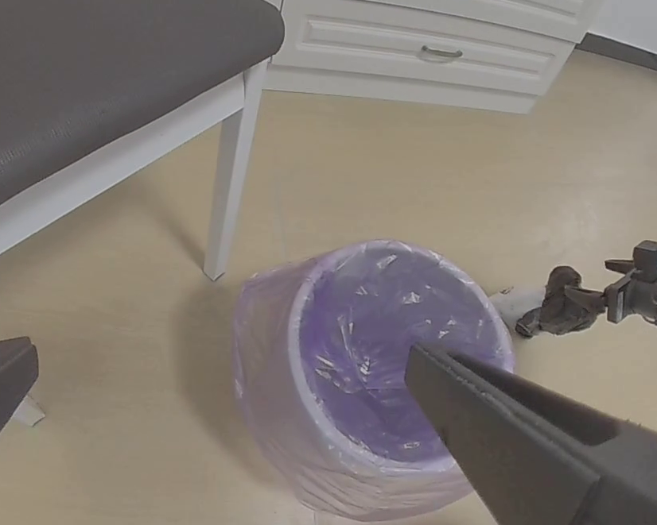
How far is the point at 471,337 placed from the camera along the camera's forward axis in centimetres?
45.8

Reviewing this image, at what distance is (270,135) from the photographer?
0.834 metres

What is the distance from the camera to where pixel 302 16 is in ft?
2.440

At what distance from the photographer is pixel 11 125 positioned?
161mm

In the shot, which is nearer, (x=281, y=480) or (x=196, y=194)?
(x=281, y=480)

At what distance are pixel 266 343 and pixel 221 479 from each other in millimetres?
242

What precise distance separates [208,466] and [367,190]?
562 mm

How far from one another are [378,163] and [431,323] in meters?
0.475

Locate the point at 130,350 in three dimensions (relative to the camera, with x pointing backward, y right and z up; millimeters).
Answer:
(-537, -265, -134)

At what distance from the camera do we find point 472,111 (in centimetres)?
109.3

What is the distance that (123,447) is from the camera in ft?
1.569

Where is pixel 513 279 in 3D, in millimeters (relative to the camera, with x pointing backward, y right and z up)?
(-816, 359, -44)

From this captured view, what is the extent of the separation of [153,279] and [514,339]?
2.031 ft

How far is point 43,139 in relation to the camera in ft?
0.551

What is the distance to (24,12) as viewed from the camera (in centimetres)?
20.6

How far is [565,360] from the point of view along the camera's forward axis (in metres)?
0.752

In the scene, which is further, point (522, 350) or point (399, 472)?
point (522, 350)

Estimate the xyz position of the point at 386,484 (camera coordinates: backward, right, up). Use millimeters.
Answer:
(-345, 54, -185)

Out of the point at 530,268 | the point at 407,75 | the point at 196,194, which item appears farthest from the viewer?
the point at 407,75

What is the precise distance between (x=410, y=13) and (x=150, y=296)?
2.488ft

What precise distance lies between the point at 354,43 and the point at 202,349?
69.6 centimetres

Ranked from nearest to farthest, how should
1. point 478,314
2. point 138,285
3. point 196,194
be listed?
point 478,314, point 138,285, point 196,194
